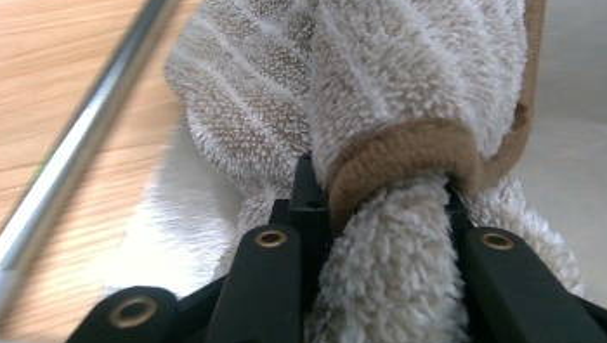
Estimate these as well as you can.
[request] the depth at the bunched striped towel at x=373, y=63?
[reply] around 8.2 cm
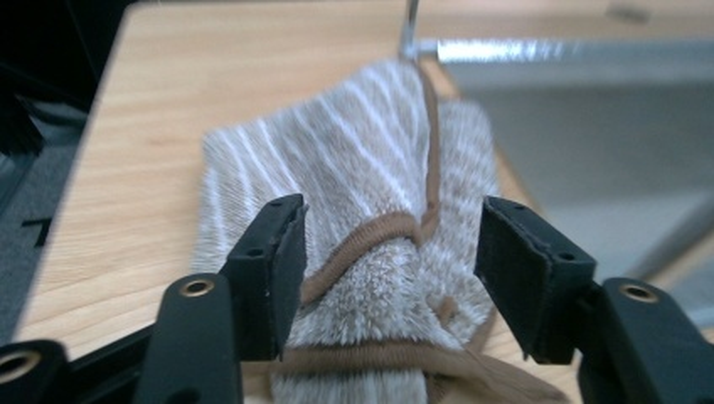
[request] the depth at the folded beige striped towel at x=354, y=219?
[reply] around 12.7 cm
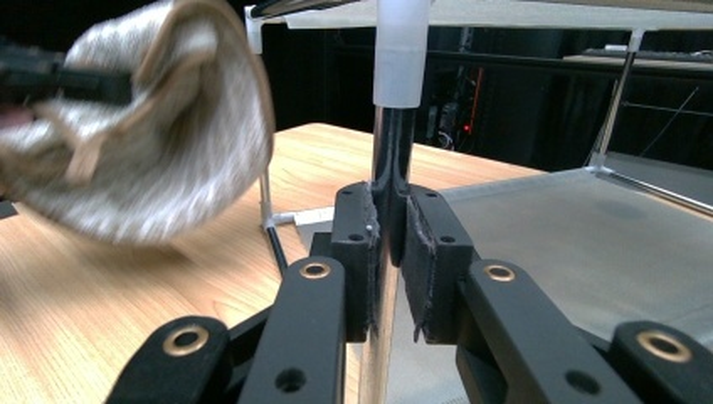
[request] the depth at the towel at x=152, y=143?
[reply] around 29.2 cm
